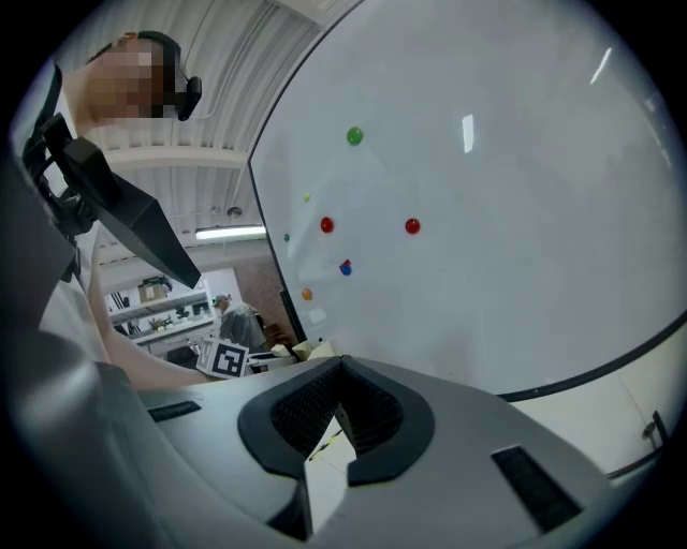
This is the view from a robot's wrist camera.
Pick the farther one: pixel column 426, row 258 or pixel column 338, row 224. pixel column 338, row 224
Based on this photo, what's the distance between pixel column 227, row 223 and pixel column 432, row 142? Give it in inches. 132.2 inches
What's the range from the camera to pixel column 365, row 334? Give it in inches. 12.6 inches
